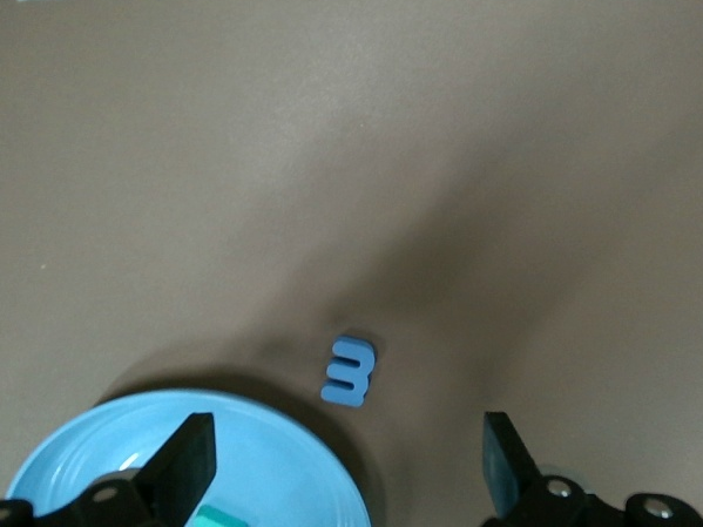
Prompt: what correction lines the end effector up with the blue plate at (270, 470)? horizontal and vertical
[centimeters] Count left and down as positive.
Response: (+5.1, +7.0)

